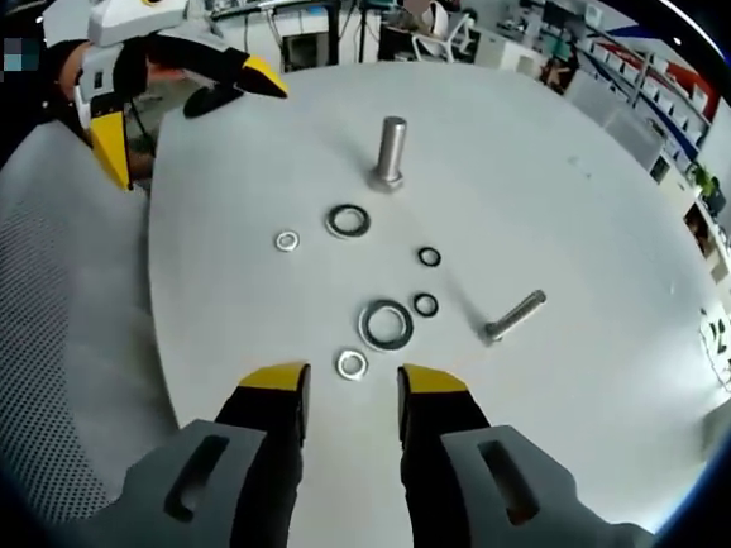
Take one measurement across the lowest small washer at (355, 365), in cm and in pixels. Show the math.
True size ≈ 1.8 cm
Endpoints: (335, 365), (367, 365)
Size in pixels = 367 − 335 = 32 px
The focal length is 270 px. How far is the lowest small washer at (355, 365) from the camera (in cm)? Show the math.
Distance from the camera = focal length × true size / size in pixels = 270 × 1.8 / 32 = 15.2 cm
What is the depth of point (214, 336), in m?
0.15
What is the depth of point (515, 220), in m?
0.22
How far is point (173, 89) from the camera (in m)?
2.68
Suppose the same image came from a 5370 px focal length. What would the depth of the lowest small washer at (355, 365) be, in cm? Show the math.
Distance from the camera = focal length × true size / size in pixels = 5370 × 1.8 / 32 = 302.1 cm
